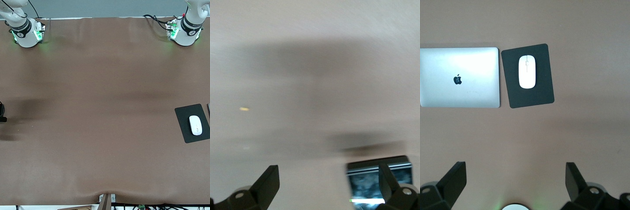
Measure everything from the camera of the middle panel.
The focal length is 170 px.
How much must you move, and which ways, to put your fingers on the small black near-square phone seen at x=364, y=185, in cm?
Head 3.9 cm right, 3.4 cm down and 2.4 cm forward.
